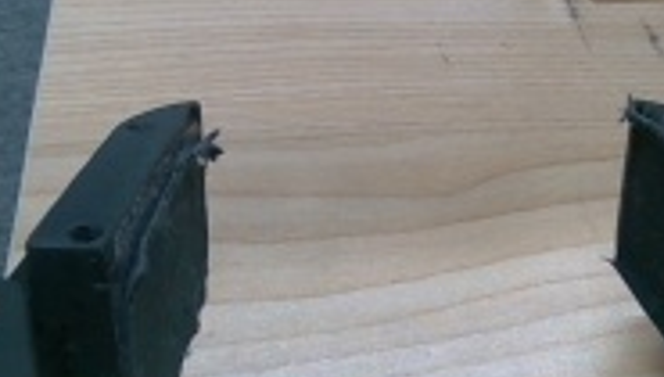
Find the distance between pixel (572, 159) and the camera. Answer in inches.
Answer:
7 inches
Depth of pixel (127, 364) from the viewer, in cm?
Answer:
7 centimeters
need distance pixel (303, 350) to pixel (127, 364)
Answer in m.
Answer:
0.08 meters
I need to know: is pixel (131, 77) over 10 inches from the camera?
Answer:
no
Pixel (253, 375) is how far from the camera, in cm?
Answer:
15 centimeters
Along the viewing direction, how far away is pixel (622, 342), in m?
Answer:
0.16 meters
